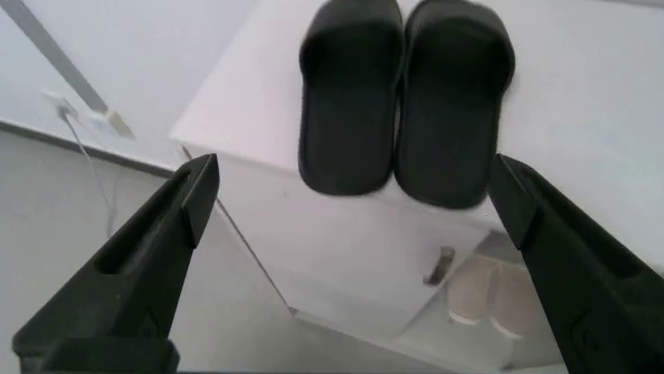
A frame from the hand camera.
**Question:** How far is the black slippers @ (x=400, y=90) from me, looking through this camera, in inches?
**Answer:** 13 in or so.

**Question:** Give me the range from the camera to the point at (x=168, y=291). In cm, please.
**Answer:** Looks like 9 cm.

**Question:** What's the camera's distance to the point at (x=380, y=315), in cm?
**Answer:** Roughly 66 cm from the viewpoint.

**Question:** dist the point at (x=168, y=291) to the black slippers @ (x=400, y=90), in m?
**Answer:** It comes to 0.27 m.

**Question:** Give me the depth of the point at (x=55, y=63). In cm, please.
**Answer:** Depth: 81 cm.

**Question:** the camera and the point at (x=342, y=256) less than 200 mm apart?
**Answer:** Nope

